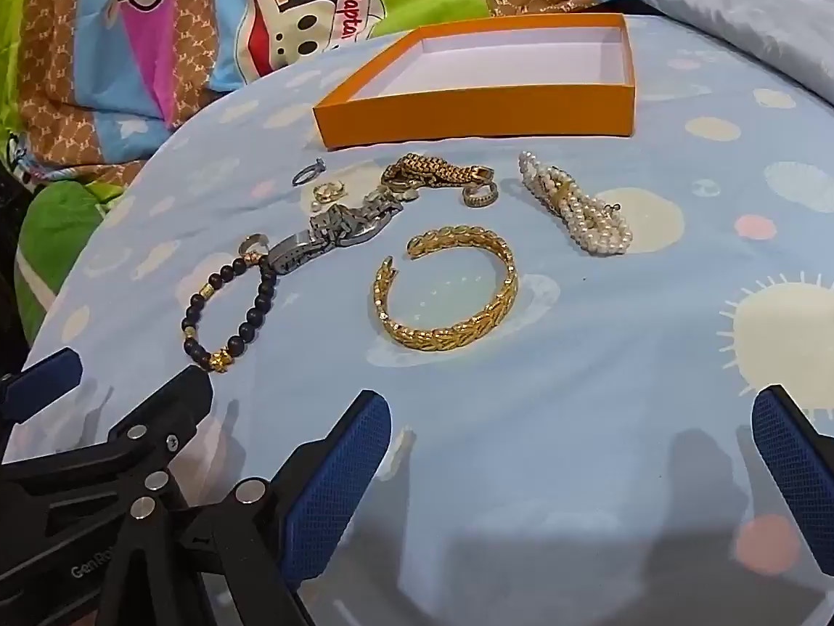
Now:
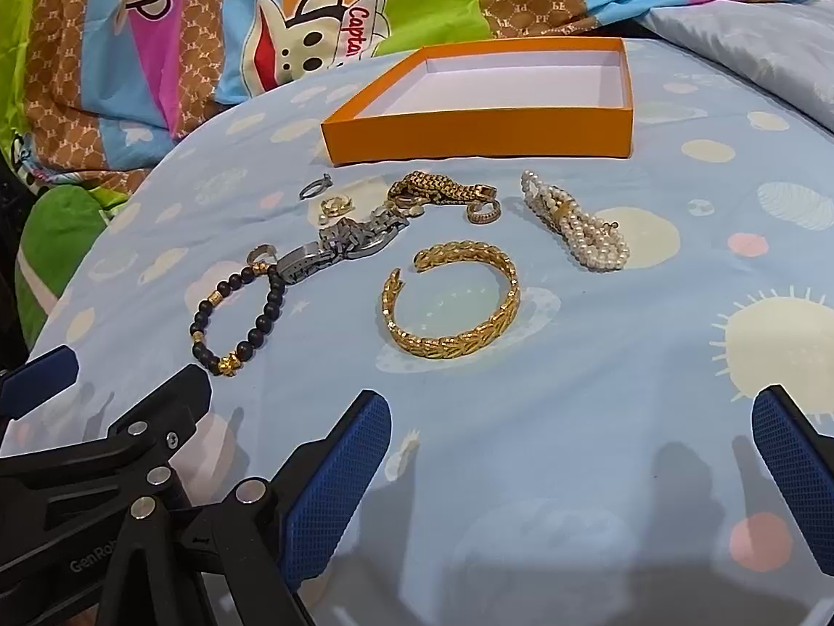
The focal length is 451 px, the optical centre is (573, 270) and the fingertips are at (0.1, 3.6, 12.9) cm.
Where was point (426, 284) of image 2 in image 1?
[420, 272]
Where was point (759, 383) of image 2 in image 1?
[762, 380]
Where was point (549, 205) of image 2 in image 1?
[548, 187]
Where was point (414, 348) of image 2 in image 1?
[407, 341]
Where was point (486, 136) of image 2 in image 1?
[483, 116]
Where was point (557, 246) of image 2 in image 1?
[556, 230]
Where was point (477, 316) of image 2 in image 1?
[472, 305]
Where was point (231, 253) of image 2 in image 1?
[222, 244]
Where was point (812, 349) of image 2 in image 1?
[823, 339]
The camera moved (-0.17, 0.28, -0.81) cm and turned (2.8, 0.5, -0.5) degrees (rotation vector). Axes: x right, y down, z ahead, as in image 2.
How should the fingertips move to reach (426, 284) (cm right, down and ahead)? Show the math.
In image 1: (420, 272)
Lens distortion: small
Without the rotation = (420, 272) rotated by (-2.8, -0.5, 0.5) degrees = (415, 293)
Disparity in x = 415 - 426 = -11 px
Pixels from centre = 415 - 573 = -158 px
Depth = (focal length × move right - pixels from centre × move ahead) / disparity = (451 × (-0.17) - (-158) × (-0.81)) / (-11) = (-76.67 - 127.98) / (-11) = -204.65 / (-11) = 18.6 cm
Right of the camera ≈ -6.3 cm
Down from the camera ≈ 0.6 cm
From the fingertips = (right, down, depth) - fingertips = (-6.3, 0.6, 18.6) - (0.1, 3.6, 12.9) = (-6.4, -3.0, 5.7) cm
Between the fingers? no
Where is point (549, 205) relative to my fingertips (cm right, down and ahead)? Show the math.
In image 1: (548, 187)
Lens distortion: small
Without the rotation = (548, 187) rotated by (-2.8, -0.5, 0.5) degrees = (545, 209)
Disparity in x = 545 - 549 = -4 px, too small to triangulate
Estimated depth ≈ 20.8 cm
Right of the camera = (x - centre x) × depth / focal length = (549 - 573) × 20.8 / 451 = -1.1 cm
Down from the camera = (y - centre y) × depth / focal length = (205 - 270) × 20.8 / 451 = -3.0 cm
From the fingertips = (right, down, depth) - fingertips = (-1.1, -3.0, 20.8) - (0.1, 3.6, 12.9) = (-1.2, -6.6, 7.9) cm
Between the fingers? no
